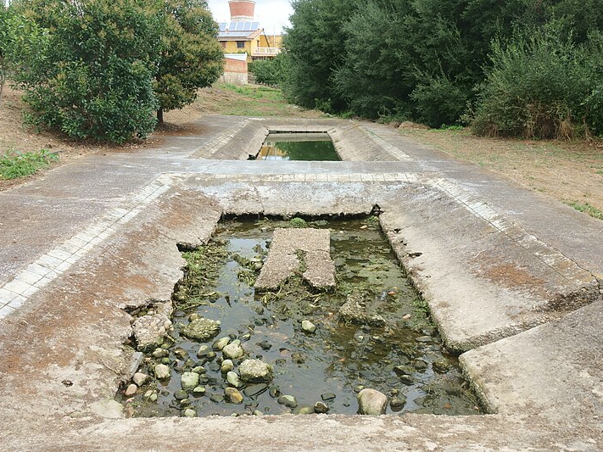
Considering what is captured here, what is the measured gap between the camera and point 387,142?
1813cm

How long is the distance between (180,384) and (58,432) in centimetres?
152

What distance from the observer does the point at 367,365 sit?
5622 mm

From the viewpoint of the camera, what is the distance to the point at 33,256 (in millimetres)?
6165

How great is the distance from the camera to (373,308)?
7004 mm

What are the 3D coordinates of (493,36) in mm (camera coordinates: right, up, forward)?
(7945, 7838, 21968)

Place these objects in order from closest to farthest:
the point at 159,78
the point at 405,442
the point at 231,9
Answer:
the point at 405,442 < the point at 159,78 < the point at 231,9

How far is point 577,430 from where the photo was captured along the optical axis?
3921 millimetres

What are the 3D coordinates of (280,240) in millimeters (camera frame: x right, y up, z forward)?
(-365, -248, 9142)

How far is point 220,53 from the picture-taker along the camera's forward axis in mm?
19184

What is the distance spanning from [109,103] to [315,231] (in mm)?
7789

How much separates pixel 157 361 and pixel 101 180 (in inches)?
234

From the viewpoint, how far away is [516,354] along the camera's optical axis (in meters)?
5.10

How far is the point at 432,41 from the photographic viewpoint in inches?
895

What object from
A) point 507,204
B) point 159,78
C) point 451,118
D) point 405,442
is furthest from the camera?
point 451,118

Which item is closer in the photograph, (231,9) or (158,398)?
(158,398)

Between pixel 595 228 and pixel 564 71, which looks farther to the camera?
pixel 564 71

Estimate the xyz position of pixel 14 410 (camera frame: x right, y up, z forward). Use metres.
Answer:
(-2.17, -1.40, 4.04)

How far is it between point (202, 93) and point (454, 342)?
3152 cm

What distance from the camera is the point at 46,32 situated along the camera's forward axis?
36.5 feet

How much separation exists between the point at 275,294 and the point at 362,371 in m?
2.07

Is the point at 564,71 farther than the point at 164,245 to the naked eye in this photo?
Yes

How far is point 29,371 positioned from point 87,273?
190 centimetres
